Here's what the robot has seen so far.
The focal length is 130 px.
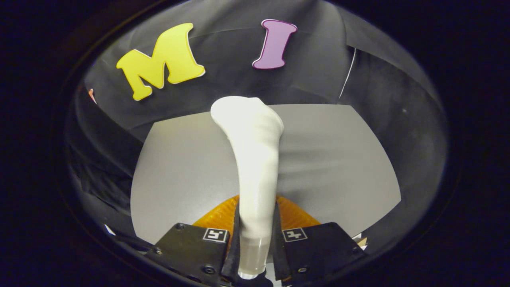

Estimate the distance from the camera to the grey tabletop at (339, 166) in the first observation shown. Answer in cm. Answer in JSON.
{"answer_cm": 17.5}

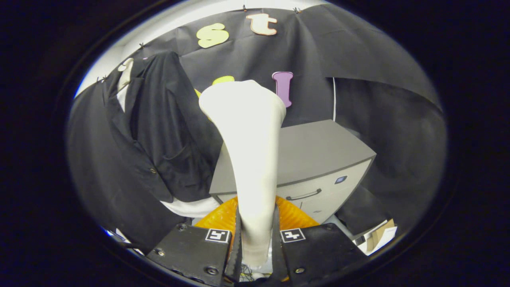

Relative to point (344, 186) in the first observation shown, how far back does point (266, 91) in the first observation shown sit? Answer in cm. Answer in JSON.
{"answer_cm": 36.2}

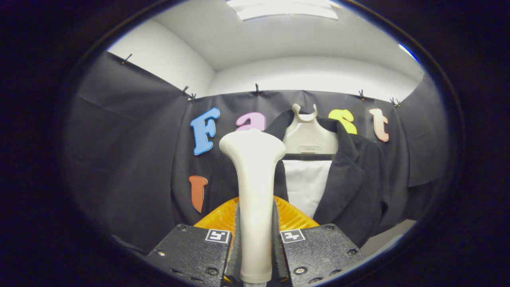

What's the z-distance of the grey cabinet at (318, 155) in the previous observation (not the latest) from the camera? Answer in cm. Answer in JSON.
{"answer_cm": 35.3}

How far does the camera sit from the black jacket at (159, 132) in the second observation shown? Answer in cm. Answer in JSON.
{"answer_cm": 27.5}

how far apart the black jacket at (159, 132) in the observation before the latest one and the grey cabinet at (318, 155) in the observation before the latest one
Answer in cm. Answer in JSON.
{"answer_cm": 45.6}

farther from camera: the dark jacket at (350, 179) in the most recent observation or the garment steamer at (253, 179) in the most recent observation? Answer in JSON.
{"answer": "dark jacket"}

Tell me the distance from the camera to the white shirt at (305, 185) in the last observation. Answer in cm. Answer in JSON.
{"answer_cm": 18.4}

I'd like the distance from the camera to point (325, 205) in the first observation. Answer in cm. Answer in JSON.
{"answer_cm": 14.1}

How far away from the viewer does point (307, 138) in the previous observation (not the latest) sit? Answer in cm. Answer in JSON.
{"answer_cm": 45.0}

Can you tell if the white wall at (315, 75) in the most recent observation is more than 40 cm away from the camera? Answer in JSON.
{"answer": true}

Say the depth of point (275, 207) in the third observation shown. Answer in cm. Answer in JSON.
{"answer_cm": 10.6}

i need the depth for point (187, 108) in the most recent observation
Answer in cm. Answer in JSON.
{"answer_cm": 85.1}

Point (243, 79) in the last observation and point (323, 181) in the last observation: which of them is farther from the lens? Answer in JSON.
{"answer": "point (243, 79) in the last observation"}

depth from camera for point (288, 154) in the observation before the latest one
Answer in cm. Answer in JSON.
{"answer_cm": 39.1}

